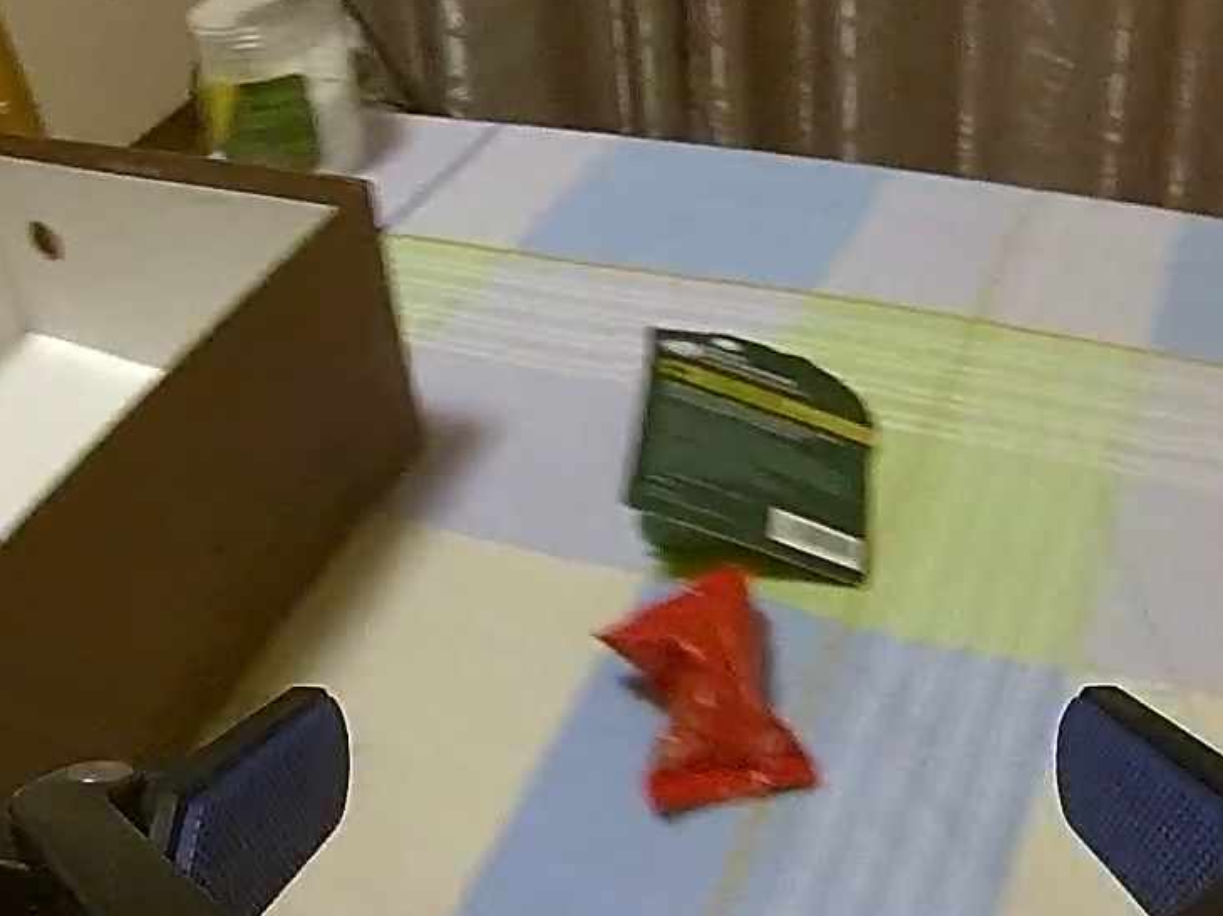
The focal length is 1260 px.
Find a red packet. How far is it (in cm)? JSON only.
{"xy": [691, 645], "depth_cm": 36.3}
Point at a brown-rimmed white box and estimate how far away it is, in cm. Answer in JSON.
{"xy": [57, 312], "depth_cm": 53.5}
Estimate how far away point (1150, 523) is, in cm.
42.6
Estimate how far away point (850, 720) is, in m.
0.375
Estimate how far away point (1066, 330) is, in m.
0.515
